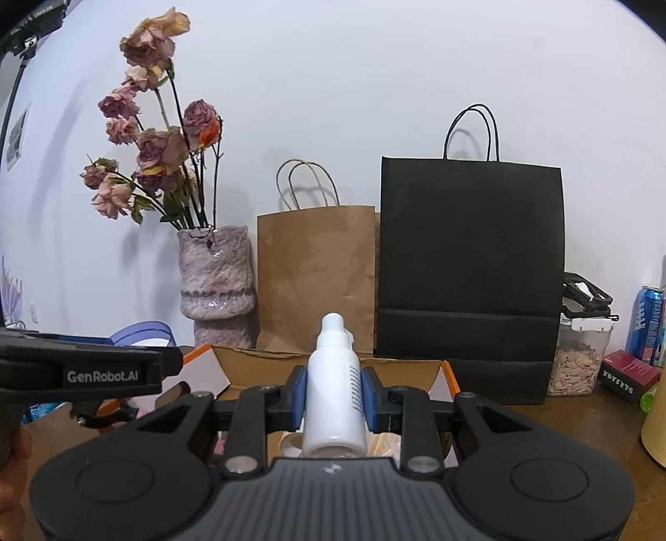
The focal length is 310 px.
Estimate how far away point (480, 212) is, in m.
0.340
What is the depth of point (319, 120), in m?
0.467
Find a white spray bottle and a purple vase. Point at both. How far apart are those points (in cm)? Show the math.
White spray bottle: at (334, 430), depth ≈ 10.2 cm
Purple vase: at (218, 297), depth ≈ 45.6 cm
Offset across the image ≈ 18.6 cm
Depth offset = 45.6 - 10.2 = 35.4 cm
Distance = √(offset across the image² + depth offset²) = √(18.6² + 35.4²) = 40.0 cm
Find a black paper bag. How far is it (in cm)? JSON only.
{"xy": [470, 269], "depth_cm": 35.5}
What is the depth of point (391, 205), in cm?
37.2
